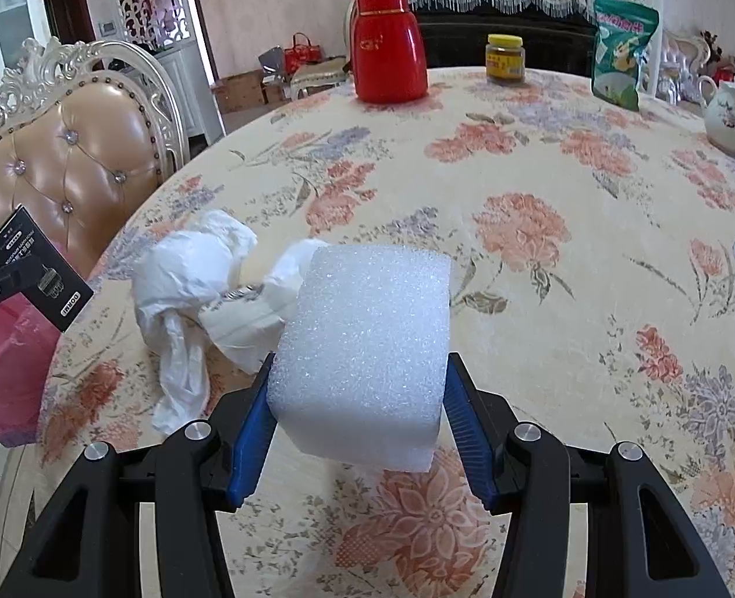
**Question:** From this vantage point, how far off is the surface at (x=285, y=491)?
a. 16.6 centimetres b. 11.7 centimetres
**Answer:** a

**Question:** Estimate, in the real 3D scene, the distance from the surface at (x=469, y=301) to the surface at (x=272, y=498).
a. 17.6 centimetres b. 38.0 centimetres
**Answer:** a

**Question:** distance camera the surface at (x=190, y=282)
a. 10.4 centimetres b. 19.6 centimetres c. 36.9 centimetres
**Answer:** b

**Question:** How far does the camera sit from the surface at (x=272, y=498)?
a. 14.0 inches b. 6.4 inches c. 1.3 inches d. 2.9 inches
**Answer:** b

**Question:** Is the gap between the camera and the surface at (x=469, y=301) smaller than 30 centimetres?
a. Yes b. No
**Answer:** a

